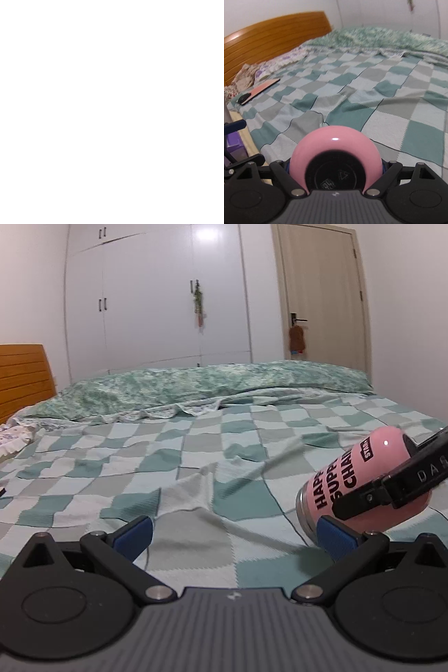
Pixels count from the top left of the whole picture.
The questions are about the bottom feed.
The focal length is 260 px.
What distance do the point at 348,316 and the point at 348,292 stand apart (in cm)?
27.9

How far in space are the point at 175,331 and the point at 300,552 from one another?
2272mm

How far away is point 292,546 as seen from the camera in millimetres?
266

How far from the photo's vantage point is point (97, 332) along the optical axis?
2.088 m

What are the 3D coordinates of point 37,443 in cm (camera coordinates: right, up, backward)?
(-73.1, 2.4, -81.0)

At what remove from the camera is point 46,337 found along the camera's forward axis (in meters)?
1.750

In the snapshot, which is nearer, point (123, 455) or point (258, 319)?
point (123, 455)

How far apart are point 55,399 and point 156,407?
2.140 feet

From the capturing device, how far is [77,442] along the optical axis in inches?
31.05

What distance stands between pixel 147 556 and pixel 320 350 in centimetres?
244.8

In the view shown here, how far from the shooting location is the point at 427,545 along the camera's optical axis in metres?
0.069

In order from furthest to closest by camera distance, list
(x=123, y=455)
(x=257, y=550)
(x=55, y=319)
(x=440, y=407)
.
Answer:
(x=55, y=319), (x=440, y=407), (x=123, y=455), (x=257, y=550)

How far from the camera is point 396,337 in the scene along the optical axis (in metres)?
1.834

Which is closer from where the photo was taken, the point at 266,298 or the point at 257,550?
the point at 257,550

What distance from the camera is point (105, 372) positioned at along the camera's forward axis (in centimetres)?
222.1

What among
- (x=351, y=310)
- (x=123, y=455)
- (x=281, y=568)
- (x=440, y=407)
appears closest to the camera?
(x=281, y=568)

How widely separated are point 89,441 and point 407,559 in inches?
35.63

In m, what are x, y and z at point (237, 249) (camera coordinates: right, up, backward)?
(0.093, 1.871, -1.894)

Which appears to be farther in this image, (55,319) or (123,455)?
(55,319)

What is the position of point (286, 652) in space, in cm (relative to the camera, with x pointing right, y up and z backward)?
(1.3, -4.4, -4.1)

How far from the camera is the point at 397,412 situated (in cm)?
74.6

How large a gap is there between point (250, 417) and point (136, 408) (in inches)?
20.98

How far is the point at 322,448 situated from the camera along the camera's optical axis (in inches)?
22.11
